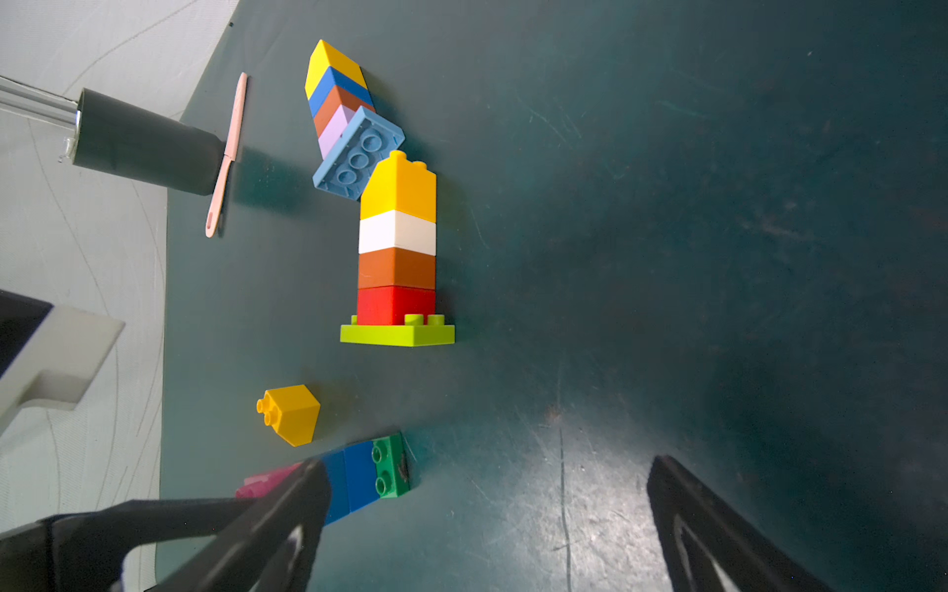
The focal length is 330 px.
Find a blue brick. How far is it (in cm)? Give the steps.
Pixel: (373, 136)
Endpoints: (333, 193), (385, 119)
Span in pixels = √((385 − 333)² + (193 − 119)²) = 90 px
Physical span ≈ 6.6 cm
Depth = focal length × physical span ÷ span in pixels = 330 × 6.6 ÷ 90 = 24.2 cm
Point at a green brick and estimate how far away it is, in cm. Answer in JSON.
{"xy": [390, 459], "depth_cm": 19.8}
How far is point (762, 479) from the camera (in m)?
0.109
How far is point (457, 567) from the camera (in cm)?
17.5
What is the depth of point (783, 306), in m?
0.110
